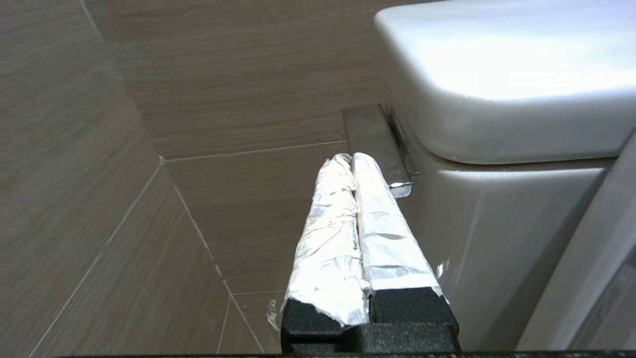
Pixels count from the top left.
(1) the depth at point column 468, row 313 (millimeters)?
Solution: 169
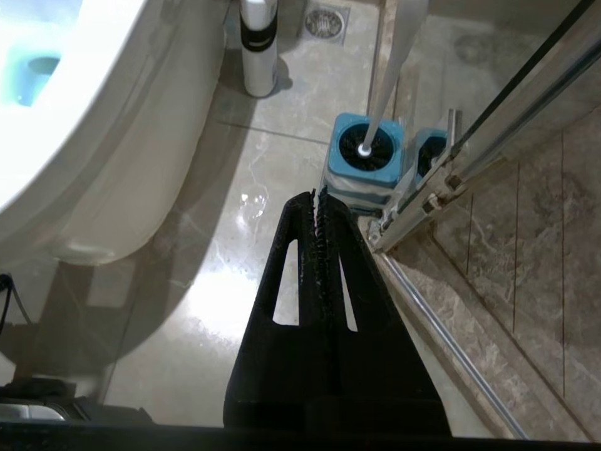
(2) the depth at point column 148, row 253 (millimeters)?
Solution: 678
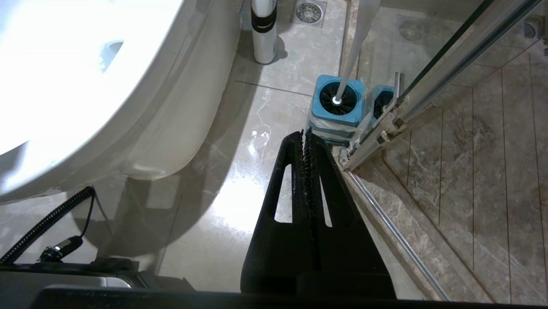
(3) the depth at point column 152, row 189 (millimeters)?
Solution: 679
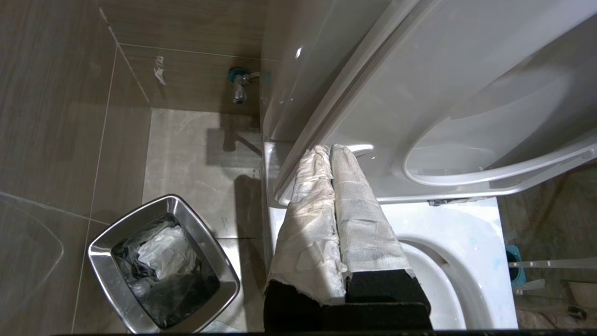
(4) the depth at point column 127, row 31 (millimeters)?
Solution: 571
